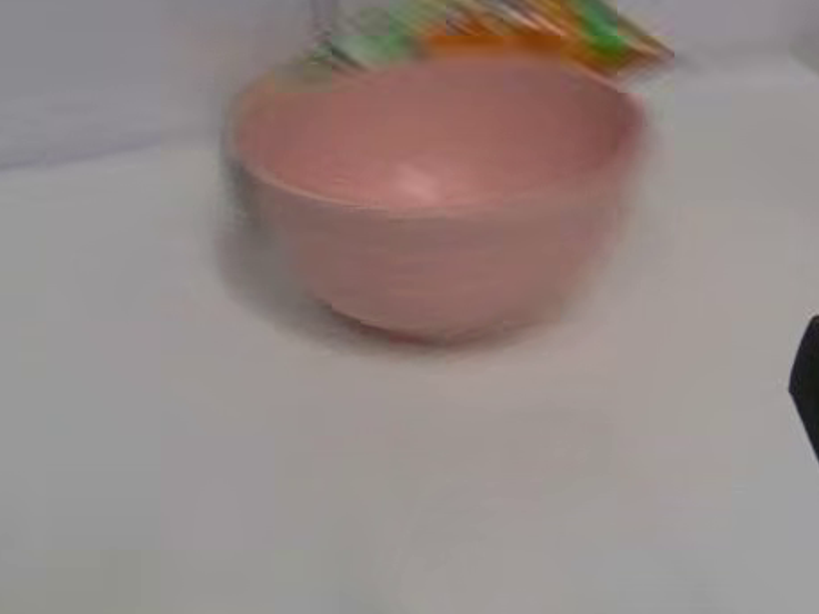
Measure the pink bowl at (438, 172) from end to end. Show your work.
Actual span: about 12.5 cm
Edges: (273, 232), (636, 160)
Span in the image = sqrt((636 - 273)^2 + (232 - 160)^2) = 370 px
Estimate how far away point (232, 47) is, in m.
0.60
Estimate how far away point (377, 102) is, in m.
0.48
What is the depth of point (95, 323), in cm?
47.0
